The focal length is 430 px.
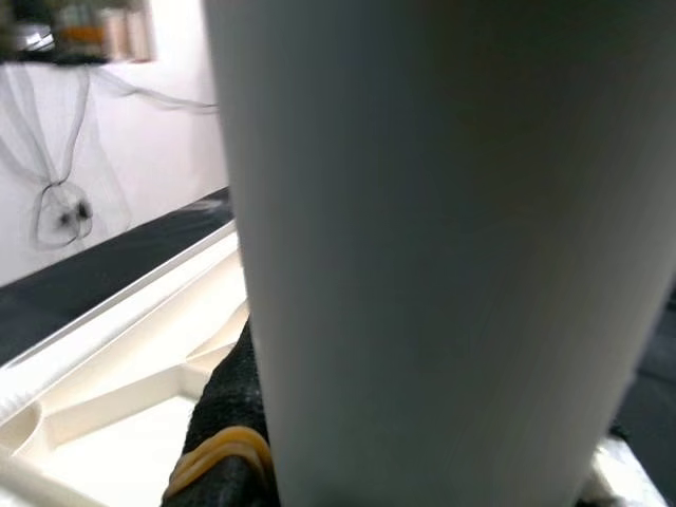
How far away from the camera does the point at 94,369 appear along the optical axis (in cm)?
37.1

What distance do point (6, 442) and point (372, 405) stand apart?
35.4 cm

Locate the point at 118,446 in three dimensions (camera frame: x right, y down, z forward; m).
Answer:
(-0.169, 0.150, 0.320)

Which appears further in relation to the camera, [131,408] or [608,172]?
[131,408]

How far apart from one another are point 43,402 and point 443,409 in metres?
0.384

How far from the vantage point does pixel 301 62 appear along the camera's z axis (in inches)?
1.69

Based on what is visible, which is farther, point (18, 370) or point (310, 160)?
point (18, 370)

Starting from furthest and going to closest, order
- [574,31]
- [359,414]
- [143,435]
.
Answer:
[143,435] → [359,414] → [574,31]

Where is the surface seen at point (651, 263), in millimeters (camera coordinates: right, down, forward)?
(37, 2, 51)

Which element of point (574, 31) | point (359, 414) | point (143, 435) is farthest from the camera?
point (143, 435)

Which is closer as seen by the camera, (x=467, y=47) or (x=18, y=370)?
(x=467, y=47)

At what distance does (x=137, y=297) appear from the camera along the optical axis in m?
0.451

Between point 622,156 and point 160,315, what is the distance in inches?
18.36

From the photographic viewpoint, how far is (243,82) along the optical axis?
1.87 inches

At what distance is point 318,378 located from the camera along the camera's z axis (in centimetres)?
5.8

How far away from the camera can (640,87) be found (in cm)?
3.9

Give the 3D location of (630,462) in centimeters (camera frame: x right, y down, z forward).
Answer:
(4.4, 3.3, 6.6)

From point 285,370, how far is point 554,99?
0.152 feet

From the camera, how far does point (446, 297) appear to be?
0.048m

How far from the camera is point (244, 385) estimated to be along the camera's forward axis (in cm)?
7.1

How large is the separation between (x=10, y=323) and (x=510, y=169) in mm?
537

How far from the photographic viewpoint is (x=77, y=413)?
1.094ft

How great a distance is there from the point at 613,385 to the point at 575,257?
0.027 metres
